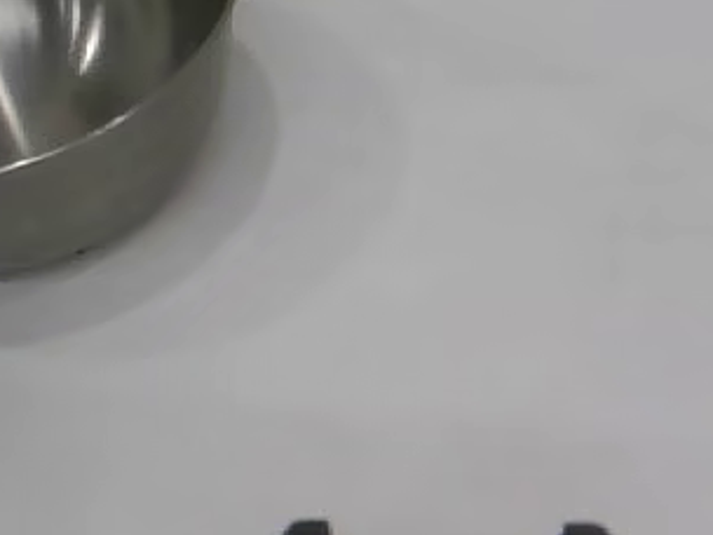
Is point x=636, y=59 further back in the scene than point x=613, y=482? Return a boolean. true
Is point x=5, y=174 further back in the scene than point x=381, y=177? Return a boolean. false
How far away does point x=12, y=320 sit from the point where this was shot? approximately 34.4 cm
